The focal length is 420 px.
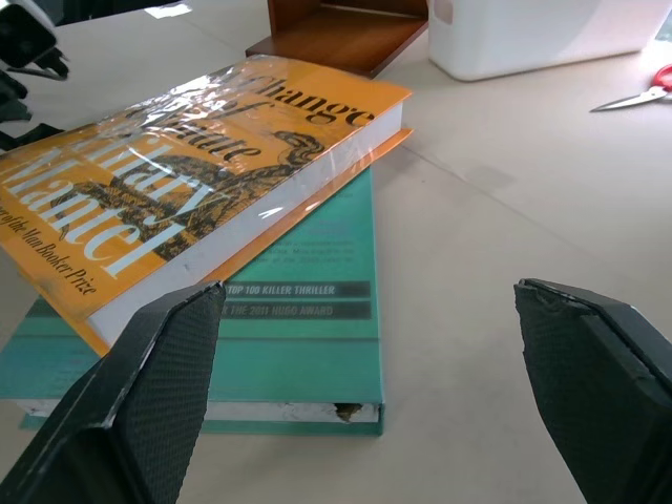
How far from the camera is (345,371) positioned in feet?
0.508

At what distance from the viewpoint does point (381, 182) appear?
27.5 centimetres

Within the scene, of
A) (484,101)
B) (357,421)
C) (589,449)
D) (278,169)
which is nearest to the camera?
(589,449)

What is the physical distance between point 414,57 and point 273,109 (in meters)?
0.211

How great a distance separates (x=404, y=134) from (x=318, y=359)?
186 millimetres

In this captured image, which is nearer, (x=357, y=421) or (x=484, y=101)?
(x=357, y=421)

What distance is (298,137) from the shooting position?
0.247m

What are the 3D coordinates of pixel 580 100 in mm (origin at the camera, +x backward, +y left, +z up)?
(-338, -208, 126)

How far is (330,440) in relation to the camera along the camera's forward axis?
0.154 meters

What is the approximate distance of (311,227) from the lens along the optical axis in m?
0.216

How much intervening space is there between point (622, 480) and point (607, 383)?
0.014 meters

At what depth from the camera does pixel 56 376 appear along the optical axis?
159 mm

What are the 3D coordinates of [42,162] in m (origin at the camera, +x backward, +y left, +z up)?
(-0.251, 0.177, 0.056)

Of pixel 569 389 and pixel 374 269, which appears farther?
pixel 374 269

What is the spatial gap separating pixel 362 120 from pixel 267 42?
264 mm

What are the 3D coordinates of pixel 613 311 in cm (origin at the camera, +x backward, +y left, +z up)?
(-7.3, -5.1, -1.1)

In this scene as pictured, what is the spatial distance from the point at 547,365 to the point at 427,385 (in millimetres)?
87

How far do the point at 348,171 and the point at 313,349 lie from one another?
0.125 m

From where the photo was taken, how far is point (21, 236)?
197 millimetres

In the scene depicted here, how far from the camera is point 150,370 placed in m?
0.063

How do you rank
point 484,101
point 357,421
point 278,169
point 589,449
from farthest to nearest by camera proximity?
point 484,101
point 278,169
point 357,421
point 589,449

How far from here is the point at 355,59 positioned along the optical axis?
40.2 cm
